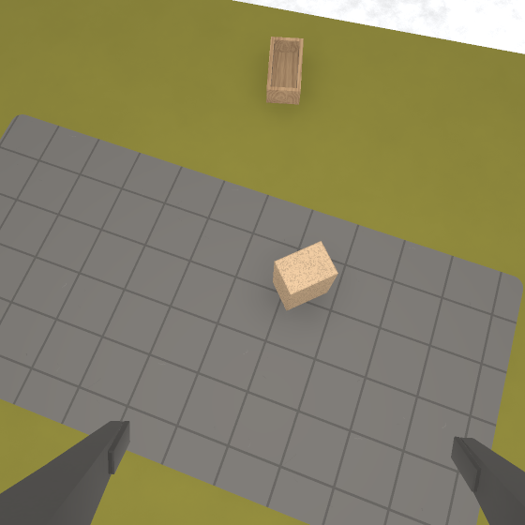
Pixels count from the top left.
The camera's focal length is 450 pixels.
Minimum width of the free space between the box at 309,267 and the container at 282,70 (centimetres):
18.2
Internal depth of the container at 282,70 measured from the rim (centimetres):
1.8
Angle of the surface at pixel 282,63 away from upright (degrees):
90
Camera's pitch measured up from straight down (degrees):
17
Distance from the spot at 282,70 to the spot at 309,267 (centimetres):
25.5
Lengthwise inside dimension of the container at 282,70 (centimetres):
6.1
